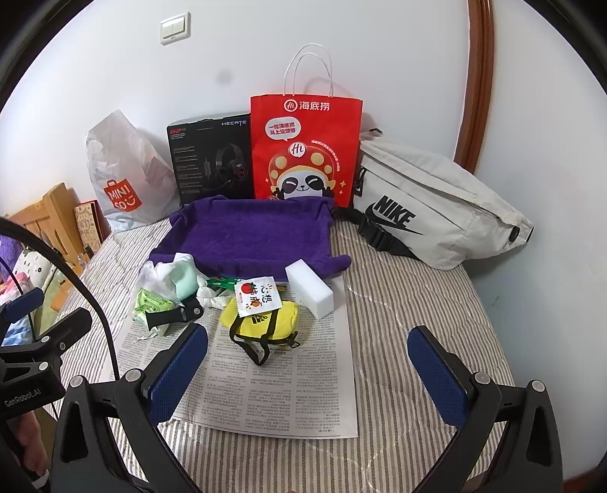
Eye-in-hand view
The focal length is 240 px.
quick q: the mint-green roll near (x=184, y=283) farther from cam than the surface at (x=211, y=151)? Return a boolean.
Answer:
False
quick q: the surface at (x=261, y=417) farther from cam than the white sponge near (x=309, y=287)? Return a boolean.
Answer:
False
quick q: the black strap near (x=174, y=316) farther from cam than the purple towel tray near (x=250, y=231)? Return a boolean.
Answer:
False
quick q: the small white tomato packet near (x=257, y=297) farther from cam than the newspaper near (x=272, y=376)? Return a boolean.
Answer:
True
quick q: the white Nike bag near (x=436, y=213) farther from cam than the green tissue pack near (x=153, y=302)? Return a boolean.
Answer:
True
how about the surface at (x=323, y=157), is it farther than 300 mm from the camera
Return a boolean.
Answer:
True
